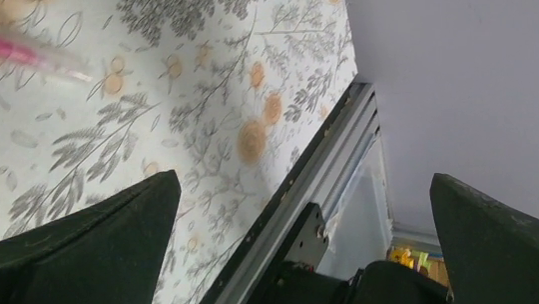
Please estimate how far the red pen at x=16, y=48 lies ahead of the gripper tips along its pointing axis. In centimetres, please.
The forward offset of the red pen at x=16, y=48 from the gripper's fingertips along the tool axis is 6.5 cm.
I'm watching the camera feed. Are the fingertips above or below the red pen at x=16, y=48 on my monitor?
The fingertips appear below the red pen at x=16, y=48 in the image.
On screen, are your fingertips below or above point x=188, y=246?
In the camera image, the fingertips are above point x=188, y=246.
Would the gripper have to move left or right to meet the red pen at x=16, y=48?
The red pen at x=16, y=48 is positioned to the gripper's left.
